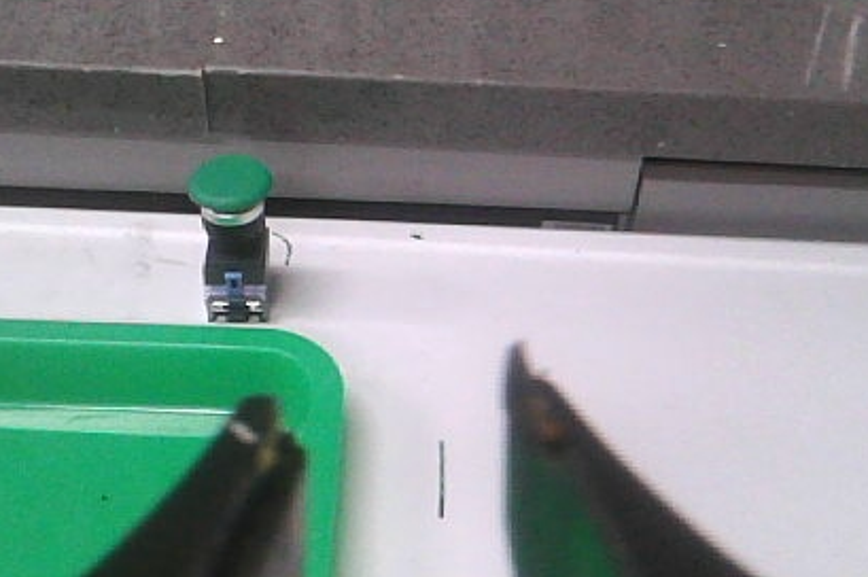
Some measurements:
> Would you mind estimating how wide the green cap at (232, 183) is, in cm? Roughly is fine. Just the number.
4
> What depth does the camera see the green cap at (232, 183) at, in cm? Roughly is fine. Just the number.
48
